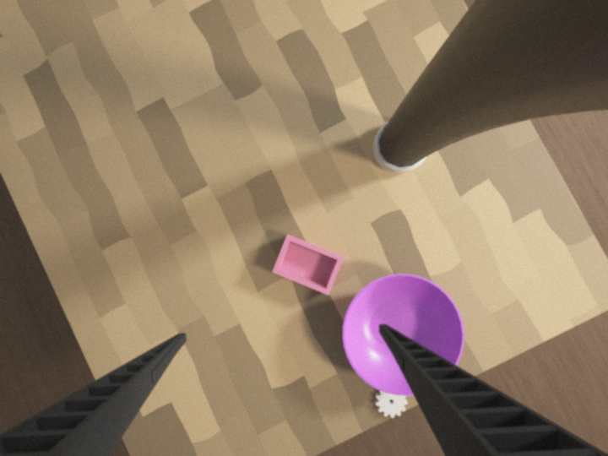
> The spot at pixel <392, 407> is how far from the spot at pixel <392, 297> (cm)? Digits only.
17.7
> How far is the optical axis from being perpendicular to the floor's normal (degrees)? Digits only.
87
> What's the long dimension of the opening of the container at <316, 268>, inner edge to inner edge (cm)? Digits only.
8.2
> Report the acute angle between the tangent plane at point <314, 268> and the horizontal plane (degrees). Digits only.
0
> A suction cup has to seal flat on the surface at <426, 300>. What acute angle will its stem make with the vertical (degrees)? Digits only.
46
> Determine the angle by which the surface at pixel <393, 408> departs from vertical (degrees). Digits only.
89
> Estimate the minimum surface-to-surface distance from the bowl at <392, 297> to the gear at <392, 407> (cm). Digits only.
3.0
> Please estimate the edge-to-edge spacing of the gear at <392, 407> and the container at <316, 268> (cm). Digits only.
17.9
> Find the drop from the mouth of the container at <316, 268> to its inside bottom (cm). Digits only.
2.3
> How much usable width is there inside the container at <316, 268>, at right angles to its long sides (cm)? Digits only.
5.0
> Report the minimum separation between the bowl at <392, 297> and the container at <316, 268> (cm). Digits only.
3.8
